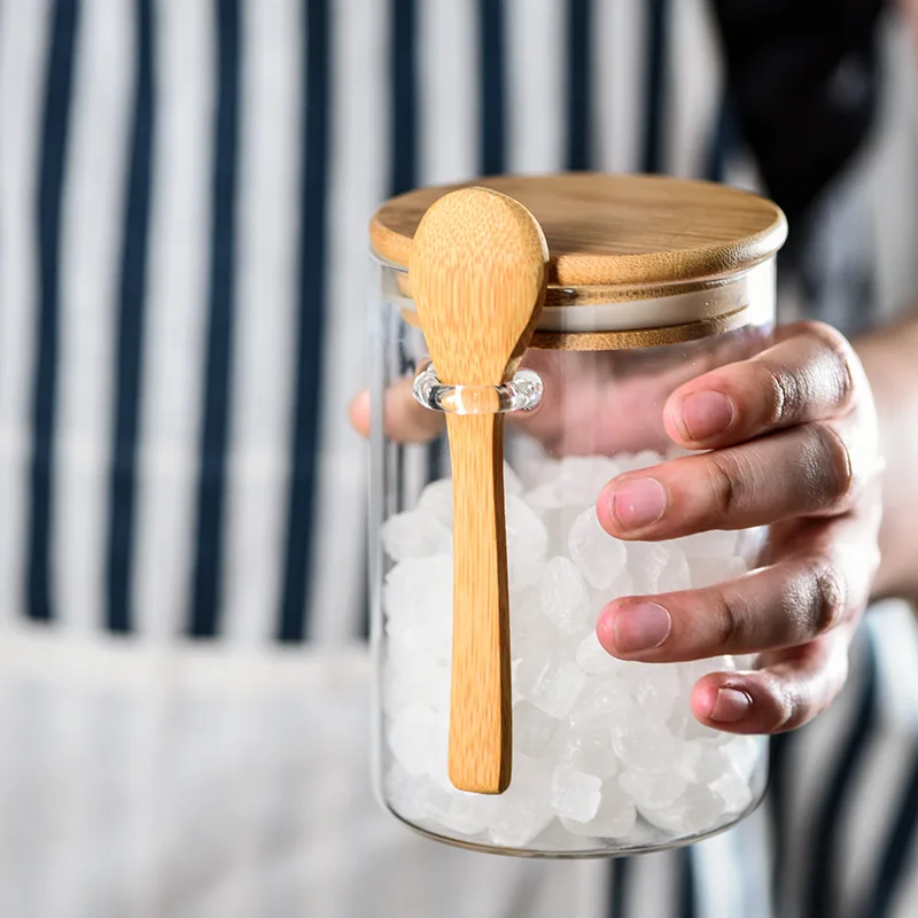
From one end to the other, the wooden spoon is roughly twelve centimetres.
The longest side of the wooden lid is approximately nine centimetres.
